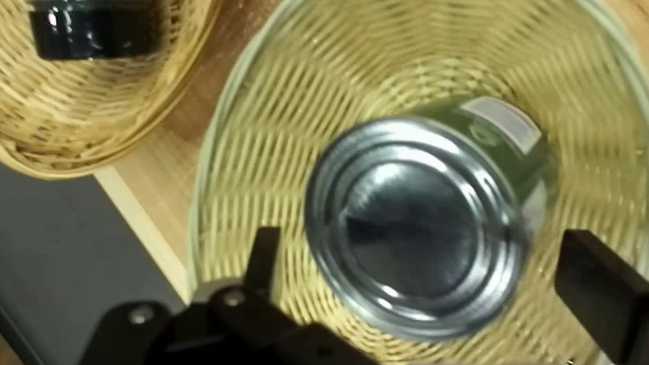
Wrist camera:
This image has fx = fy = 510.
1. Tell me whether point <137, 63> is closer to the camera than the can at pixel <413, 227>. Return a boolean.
False
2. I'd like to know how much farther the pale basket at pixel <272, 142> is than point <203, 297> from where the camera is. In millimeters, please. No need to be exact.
About 102 mm
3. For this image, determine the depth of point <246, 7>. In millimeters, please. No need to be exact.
About 236 mm
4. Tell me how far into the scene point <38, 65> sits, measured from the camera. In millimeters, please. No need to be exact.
About 251 mm
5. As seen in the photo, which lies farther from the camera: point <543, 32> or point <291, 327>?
Point <543, 32>
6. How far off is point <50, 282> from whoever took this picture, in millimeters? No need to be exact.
About 1978 mm
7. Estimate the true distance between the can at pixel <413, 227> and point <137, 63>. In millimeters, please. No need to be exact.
About 175 mm
